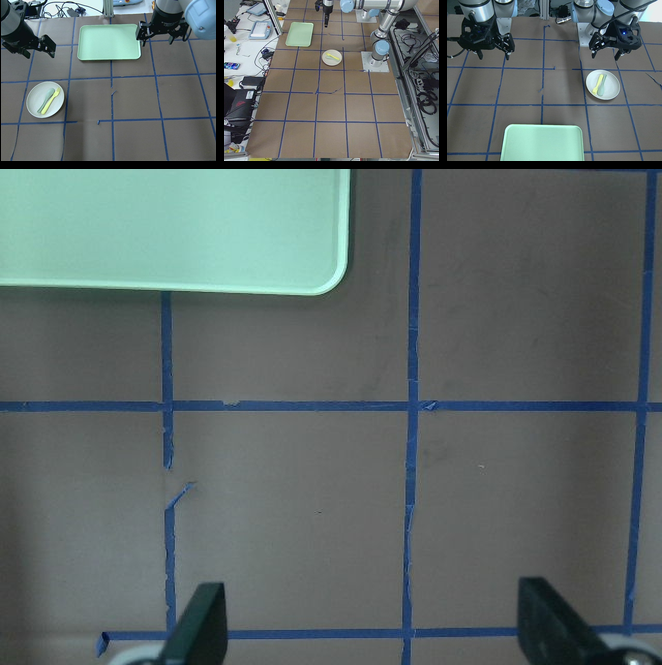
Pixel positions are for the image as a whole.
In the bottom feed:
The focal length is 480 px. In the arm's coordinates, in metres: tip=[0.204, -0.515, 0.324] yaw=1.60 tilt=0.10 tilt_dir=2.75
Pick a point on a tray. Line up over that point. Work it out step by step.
Tray: pixel (166, 226)
Spot straight below the gripper: (336, 470)
Offset right in the image ≈ -0.156 m
Offset up in the image ≈ 0.243 m
Image right, in the arm's axes = (cos(yaw), sin(yaw)) = (cos(1.60), sin(1.60)) = (-0.029, 1.000)
Image up, in the arm's axes = (-sin(yaw), cos(yaw)) = (-1.000, -0.029)
Move = offset right · image right + offset up · image up = -0.156 · (-0.029, 1.000) + 0.243 · (-1.000, -0.029) = (-0.238, -0.163) m
Goal = tip + move = (0.204, -0.515) + (-0.238, -0.163) = (-0.034, -0.678) m
Distance to move = √((-0.238)² + (-0.163)²) = 0.288 m
Already lined up (within 0.02 m)? 0.288 ≥ 0.02, so no
